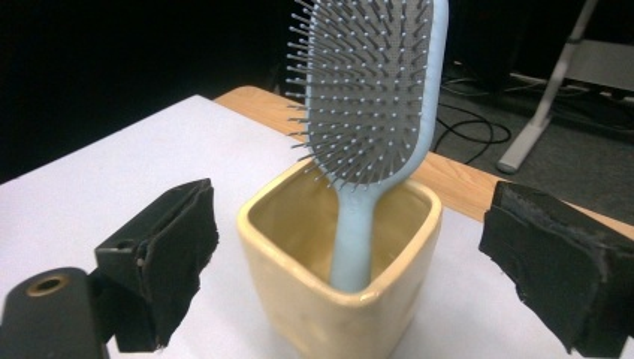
- Report the depth value at the brush at (374, 90).
- around 15.2 centimeters
- What depth would a depth sensor at the camera report for the cup at (337, 298)?
- around 12.5 centimeters
- How far is the surface at (509, 217) from me, looking through this camera?
- around 8.2 centimeters
- Find which of the surface at (292, 127) and the surface at (248, 35) lies farther from the camera.
- the surface at (248, 35)
